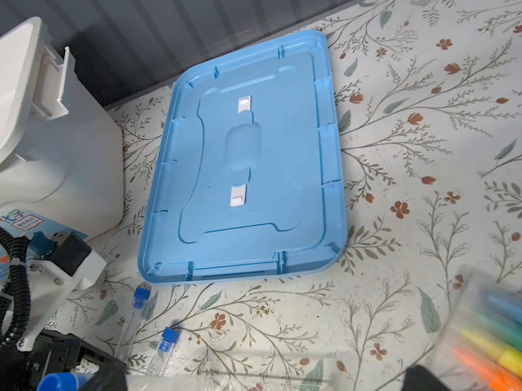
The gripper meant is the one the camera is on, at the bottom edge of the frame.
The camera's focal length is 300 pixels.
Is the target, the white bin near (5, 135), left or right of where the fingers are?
Left

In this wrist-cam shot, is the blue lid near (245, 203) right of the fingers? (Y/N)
N

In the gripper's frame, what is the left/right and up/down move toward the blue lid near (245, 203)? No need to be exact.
Left by 1 inch, then down by 3 inches

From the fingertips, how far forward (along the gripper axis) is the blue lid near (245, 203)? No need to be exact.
10 inches

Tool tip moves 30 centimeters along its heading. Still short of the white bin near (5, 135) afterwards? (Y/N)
N

